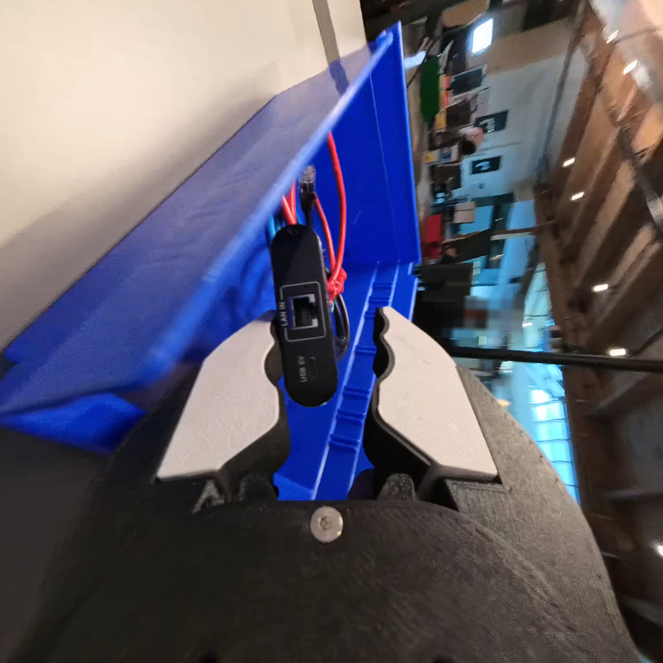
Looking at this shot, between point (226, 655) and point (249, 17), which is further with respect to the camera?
point (249, 17)

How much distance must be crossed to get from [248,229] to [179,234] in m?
0.044

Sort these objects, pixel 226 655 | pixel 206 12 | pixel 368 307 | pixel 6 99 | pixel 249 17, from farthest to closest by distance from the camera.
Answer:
pixel 368 307
pixel 249 17
pixel 206 12
pixel 6 99
pixel 226 655

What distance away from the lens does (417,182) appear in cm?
176.9

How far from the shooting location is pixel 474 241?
253.9 centimetres

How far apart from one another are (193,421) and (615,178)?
6.878 metres

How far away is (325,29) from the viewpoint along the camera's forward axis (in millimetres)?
310

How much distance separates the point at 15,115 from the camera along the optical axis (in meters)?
0.101

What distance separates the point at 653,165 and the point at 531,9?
381.2cm

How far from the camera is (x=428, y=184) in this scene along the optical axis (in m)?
2.265

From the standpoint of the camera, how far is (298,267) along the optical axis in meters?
0.114

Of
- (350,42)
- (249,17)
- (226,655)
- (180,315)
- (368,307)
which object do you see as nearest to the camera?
(226,655)

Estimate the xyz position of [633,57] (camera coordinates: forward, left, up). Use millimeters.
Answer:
(2788, -3031, 2757)

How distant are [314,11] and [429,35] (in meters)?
1.634

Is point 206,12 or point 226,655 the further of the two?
point 206,12

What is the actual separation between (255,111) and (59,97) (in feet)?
0.452

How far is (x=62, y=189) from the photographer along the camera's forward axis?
114mm

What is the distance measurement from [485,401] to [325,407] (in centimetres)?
19.1

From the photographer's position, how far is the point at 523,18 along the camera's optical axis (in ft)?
16.075

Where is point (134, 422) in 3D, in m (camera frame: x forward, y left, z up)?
(0.091, 0.064, -0.029)

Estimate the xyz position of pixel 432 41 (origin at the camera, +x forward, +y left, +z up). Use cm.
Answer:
(140.2, -51.0, 146.5)

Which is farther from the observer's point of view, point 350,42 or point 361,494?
point 350,42

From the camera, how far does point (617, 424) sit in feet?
14.551
